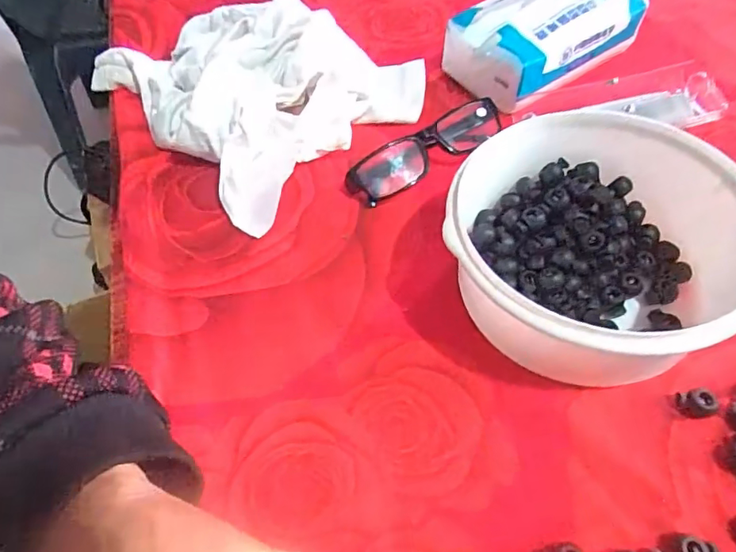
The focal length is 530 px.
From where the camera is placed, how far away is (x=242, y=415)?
30.3cm

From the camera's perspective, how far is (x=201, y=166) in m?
0.424

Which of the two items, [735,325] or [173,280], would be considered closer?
[735,325]

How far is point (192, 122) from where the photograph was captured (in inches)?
16.05

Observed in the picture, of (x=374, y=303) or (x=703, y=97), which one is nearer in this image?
(x=374, y=303)

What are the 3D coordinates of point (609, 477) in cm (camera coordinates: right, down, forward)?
(12.5, 10.4, 27.2)

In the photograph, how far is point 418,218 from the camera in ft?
1.263

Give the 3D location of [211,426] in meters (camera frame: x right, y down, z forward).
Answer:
(-0.089, 0.085, 0.298)

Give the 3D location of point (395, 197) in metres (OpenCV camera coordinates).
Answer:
(0.020, -0.059, 0.393)

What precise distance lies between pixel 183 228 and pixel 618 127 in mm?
302

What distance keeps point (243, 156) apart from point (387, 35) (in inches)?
9.21

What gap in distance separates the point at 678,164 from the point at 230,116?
1.022ft

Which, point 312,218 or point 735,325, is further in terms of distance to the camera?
point 312,218

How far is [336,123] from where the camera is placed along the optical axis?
410mm

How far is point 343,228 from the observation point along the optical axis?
385mm

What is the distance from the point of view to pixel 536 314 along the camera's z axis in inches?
9.84

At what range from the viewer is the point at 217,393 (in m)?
0.312

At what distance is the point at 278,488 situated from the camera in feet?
0.907

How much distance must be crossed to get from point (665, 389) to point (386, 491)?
17.0 cm

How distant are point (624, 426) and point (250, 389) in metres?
0.213

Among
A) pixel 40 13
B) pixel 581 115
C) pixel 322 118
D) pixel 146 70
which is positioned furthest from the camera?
pixel 40 13

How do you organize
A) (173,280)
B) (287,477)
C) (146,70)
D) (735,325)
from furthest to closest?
(146,70) > (173,280) > (287,477) > (735,325)

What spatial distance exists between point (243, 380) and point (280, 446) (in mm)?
49
